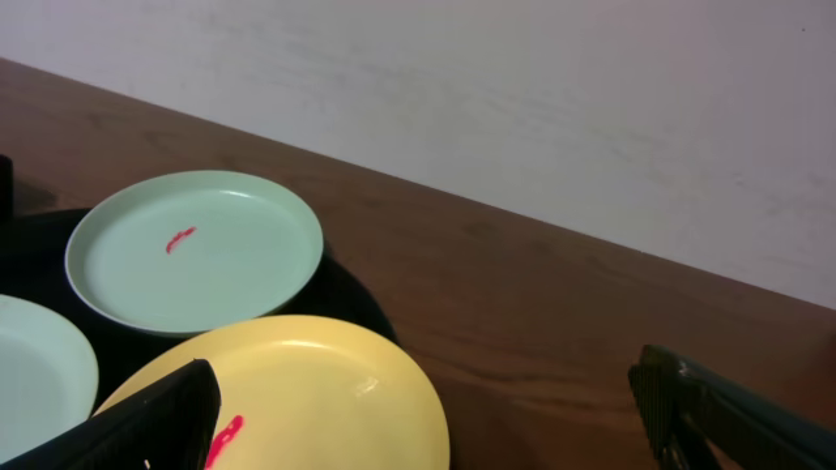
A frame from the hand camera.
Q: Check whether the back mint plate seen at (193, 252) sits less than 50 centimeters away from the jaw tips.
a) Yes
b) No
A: a)
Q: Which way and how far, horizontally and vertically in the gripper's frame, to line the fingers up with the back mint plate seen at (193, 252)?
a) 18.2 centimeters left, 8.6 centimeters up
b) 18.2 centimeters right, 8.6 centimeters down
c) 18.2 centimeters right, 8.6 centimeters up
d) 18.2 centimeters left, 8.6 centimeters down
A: d)
